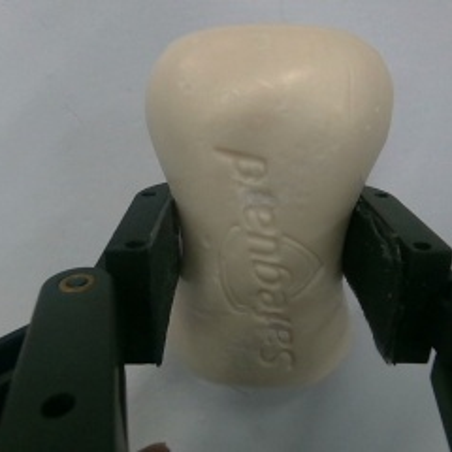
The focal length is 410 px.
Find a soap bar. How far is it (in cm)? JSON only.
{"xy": [270, 95], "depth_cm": 7.6}
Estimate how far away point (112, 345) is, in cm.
6.0
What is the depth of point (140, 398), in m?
0.13
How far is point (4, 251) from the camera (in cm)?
13.5
